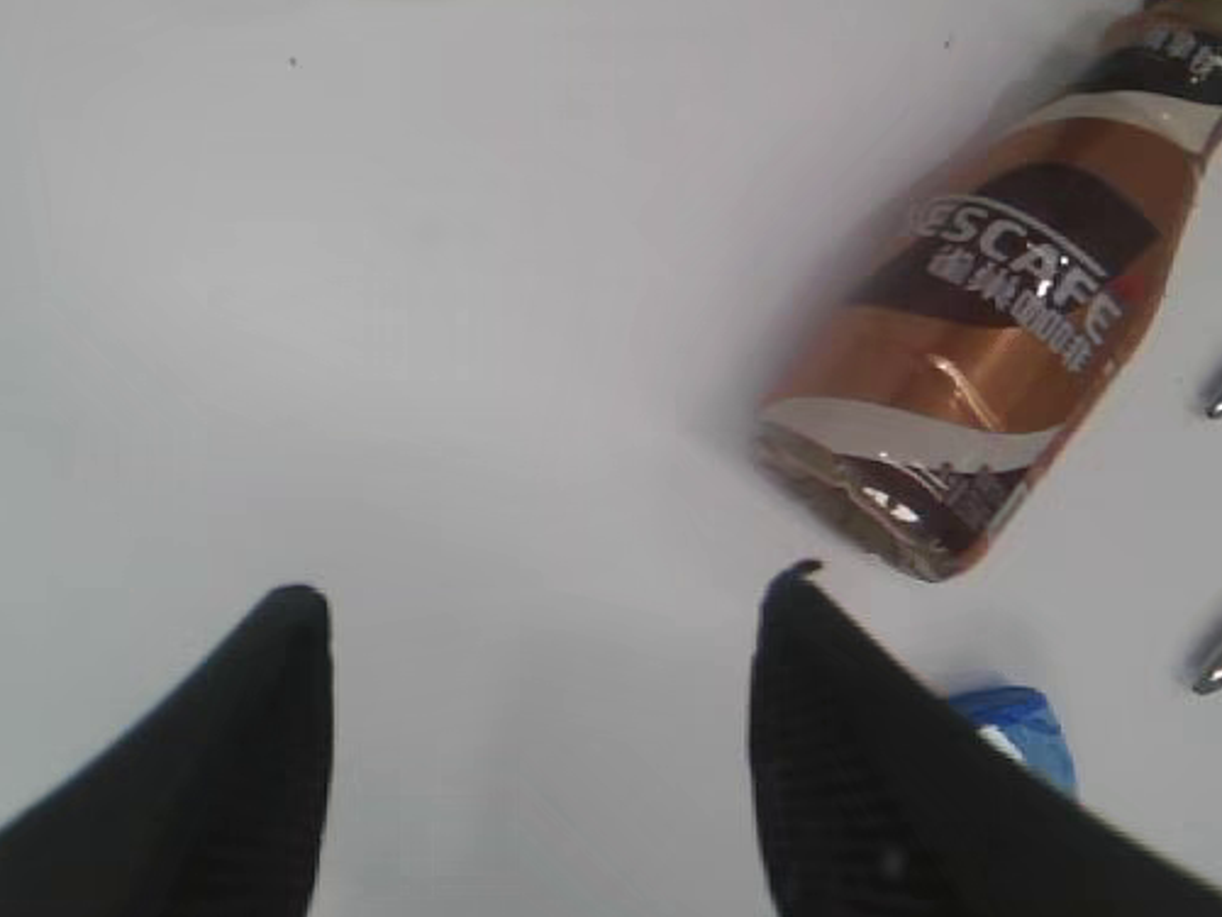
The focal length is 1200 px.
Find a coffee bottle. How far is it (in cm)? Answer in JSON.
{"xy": [928, 403], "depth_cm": 24.6}
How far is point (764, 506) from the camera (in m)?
0.298
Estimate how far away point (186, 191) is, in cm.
29.1
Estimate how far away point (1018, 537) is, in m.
0.303
